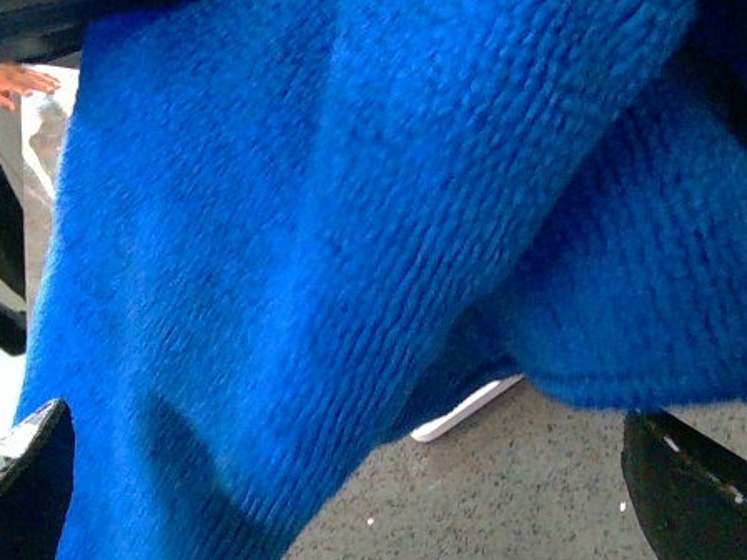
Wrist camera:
Q: in the gripper's own frame, how should the end effector translate to align with the towel located at 441,157?
(1) right: 8 mm and down: 47 mm (2) right: 8 mm and up: 47 mm
=> 2
